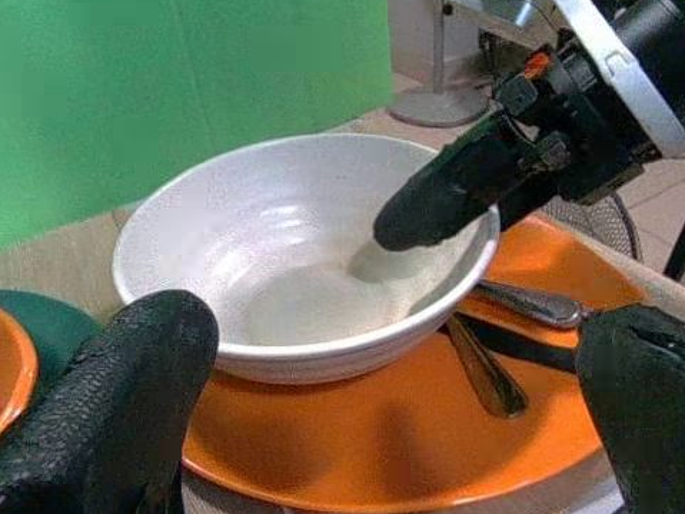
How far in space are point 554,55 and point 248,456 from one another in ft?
0.62

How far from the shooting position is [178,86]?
39.9cm

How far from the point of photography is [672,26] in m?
0.18

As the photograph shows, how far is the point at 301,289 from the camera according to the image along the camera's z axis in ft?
0.98

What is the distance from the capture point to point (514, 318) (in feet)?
0.95

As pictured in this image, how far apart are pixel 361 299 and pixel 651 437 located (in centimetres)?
21.2

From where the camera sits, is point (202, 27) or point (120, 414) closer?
point (120, 414)

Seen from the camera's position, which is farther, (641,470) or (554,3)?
(554,3)

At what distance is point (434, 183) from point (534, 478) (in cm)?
12.1

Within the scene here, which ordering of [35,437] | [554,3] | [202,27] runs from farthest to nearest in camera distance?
[202,27] → [554,3] → [35,437]

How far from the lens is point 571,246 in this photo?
0.32m

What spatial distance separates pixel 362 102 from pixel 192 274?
10.65 inches

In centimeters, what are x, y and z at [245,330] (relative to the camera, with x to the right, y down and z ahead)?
(-4.6, 3.5, 27.9)

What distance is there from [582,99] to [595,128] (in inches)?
0.42

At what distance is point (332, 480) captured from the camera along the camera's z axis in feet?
0.74

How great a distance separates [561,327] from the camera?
0.28 meters

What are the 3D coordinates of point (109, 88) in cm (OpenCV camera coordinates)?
(-14.8, -10.7, 37.5)

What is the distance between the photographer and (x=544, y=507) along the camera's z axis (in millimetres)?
219

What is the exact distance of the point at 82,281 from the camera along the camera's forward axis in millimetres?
355

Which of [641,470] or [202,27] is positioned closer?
[641,470]

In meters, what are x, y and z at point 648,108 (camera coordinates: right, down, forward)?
(0.095, -0.046, 0.182)

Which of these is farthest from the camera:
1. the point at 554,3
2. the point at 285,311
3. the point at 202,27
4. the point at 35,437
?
the point at 202,27

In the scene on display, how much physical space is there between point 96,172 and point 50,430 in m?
0.37
